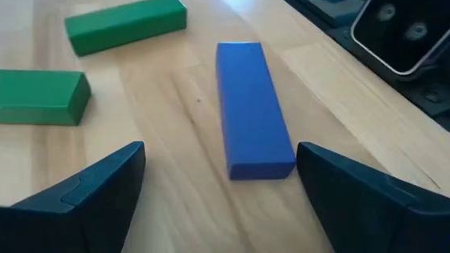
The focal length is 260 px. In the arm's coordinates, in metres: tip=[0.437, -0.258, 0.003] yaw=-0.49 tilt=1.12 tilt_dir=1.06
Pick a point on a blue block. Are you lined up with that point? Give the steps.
Blue block: pixel (252, 110)
Spot straight below the gripper: (220, 157)
Error right in the image ≈ 0.014 m
Error up in the image ≈ 0.018 m
Image right, in the arm's axes = (cos(yaw), sin(yaw)) = (cos(-0.49), sin(-0.49)) = (0.882, -0.471)
Image up, in the arm's axes = (-sin(yaw), cos(yaw)) = (0.471, 0.882)
Move = error right × image right + error up × image up = 0.014 × (0.882, -0.471) + 0.018 × (0.471, 0.882) = (0.021, 0.009) m
New position = tip + move = (0.437, -0.258) + (0.021, 0.009) = (0.458, -0.249) m
Distance to move = √(0.021² + 0.009²) = 0.023 m
Lined up (within 0.02 m)? 0.023 ≥ 0.02, so no
